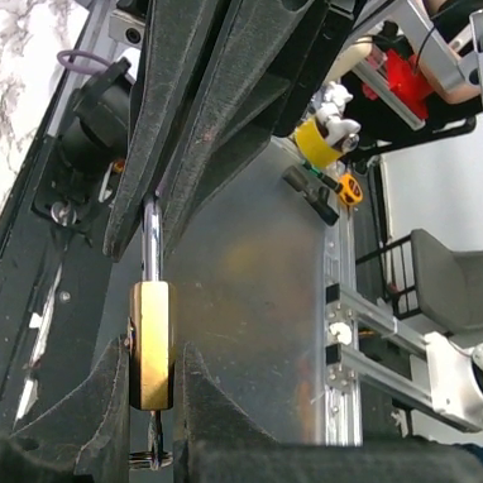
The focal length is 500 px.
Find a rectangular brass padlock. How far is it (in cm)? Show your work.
Position in the image: (152, 296)
Edges: (151, 281), (151, 410)
Span in the image = 410 − 281 = 129 px
Physical span ≈ 3.1 cm
Depth = focal length × physical span ÷ span in the image = 500 × 3.1 ÷ 129 = 12.0 cm
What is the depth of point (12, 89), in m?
0.58
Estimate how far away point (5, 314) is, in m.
0.49
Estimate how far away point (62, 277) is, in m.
0.54
